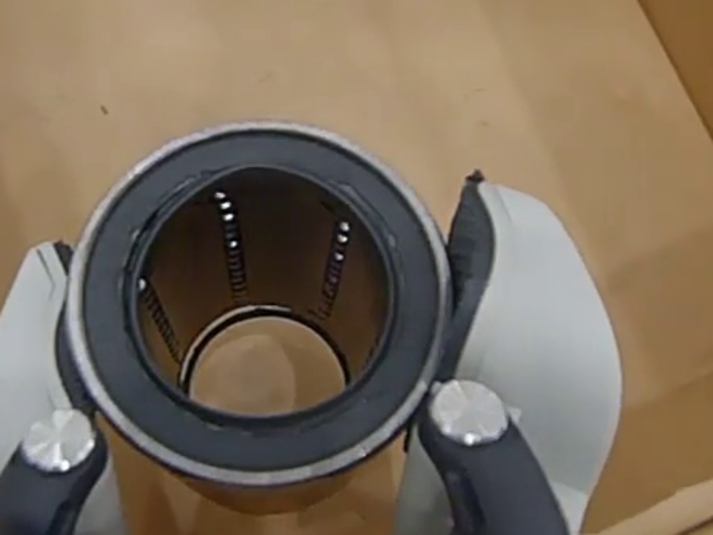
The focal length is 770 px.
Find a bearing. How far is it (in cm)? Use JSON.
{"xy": [100, 334], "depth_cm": 10.5}
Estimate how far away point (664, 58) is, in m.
0.209
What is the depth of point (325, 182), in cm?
11.5
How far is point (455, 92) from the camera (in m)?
0.206
